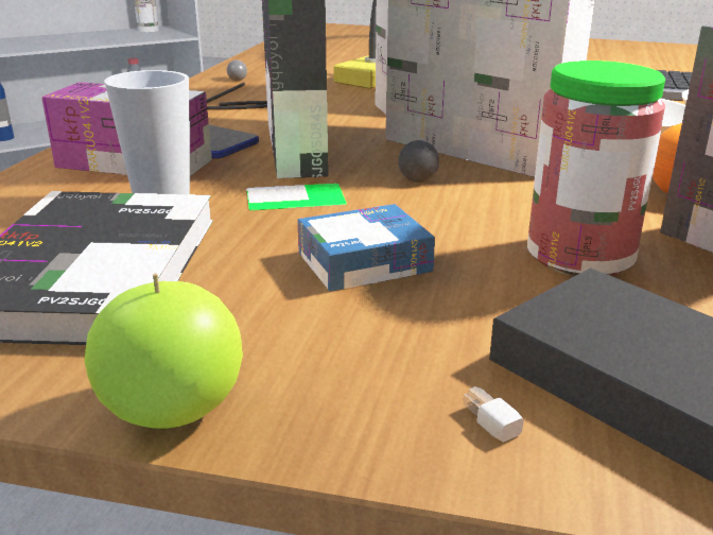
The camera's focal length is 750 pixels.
Say how far the box at [365, 246] is from the cup at [153, 128]. A rough figure will do. ~21 cm
What's the camera depth reading for the cup at [153, 128]? A rough figure will do. 61 cm, roughly.
For the log: distance between the spot at [611, 53] and the spot at [117, 411]? A rough figure will do. Just about 119 cm.
How far off is the spot at [150, 149] from the ball at [418, 160]? A rough figure will do. Approximately 24 cm.
Relative to the camera, is the box at [365, 246] farther off than the ball at [418, 160]? no
So how far away from us is the spot at [193, 120] in this picture? A rough figure will do. The spot at [193, 120] sits about 73 cm away.
how far between the spot at [227, 501] and the spot at [394, 473]
A rough figure will do. Just about 8 cm.
